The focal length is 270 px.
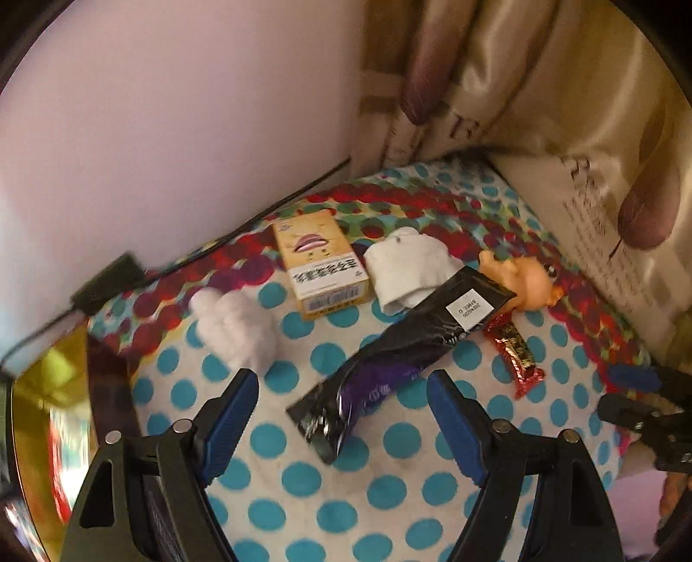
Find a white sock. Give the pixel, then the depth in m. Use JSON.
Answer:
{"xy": [409, 270], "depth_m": 0.175}

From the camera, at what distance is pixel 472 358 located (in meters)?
0.175

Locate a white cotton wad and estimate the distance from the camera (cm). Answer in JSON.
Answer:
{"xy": [236, 324], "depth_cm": 15.1}

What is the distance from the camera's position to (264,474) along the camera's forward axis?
132 millimetres

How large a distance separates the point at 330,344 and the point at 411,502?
12.1 cm

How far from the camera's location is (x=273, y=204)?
0.885 feet

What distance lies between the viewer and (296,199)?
276 millimetres

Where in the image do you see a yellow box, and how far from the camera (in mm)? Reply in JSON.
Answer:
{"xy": [318, 264], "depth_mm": 185}

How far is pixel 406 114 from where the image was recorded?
0.783ft

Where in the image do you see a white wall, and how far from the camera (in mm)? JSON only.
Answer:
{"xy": [173, 108], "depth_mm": 141}

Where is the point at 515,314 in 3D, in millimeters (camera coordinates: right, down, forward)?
(151, 13, 195)

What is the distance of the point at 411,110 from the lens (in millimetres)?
232

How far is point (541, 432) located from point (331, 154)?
333mm

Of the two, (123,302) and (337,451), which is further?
(123,302)

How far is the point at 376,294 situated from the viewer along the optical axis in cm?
18.8

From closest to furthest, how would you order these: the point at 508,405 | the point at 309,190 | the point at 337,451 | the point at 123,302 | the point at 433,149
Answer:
1. the point at 337,451
2. the point at 508,405
3. the point at 123,302
4. the point at 309,190
5. the point at 433,149

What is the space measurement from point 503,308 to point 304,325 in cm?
14.8

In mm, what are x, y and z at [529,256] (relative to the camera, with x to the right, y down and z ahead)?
(207, -46, 236)

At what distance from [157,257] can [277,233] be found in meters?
0.142

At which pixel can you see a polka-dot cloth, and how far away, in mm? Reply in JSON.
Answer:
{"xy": [381, 484], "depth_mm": 130}

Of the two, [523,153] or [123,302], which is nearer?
[123,302]

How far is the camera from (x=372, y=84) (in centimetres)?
21.3

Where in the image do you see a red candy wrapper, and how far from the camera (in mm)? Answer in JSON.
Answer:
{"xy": [517, 350], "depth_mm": 157}
